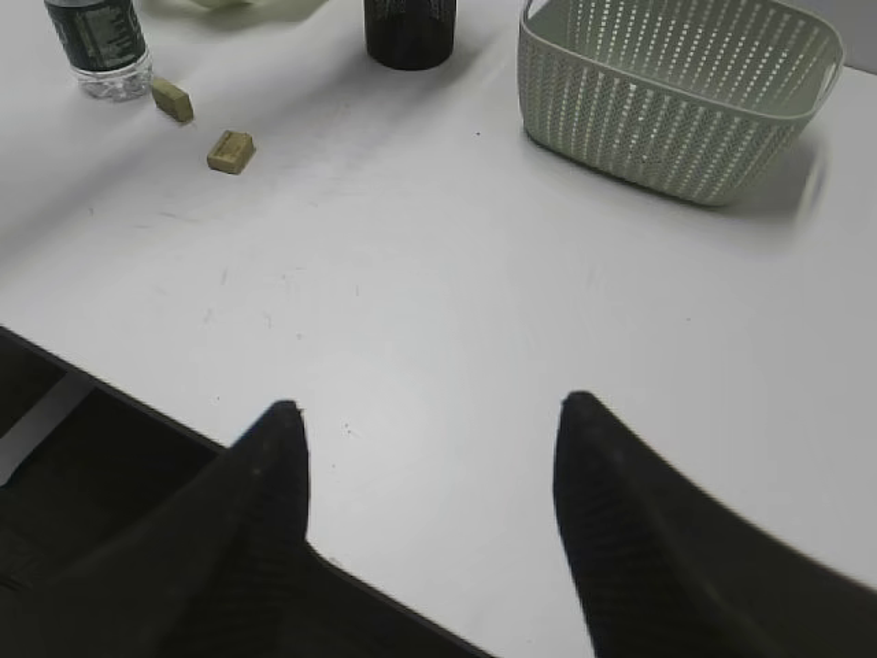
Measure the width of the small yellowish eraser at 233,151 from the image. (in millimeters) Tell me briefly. Probably around 25 mm.
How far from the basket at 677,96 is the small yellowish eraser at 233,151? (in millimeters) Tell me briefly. Just about 302 mm.
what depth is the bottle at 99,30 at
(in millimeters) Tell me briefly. Around 486 mm.
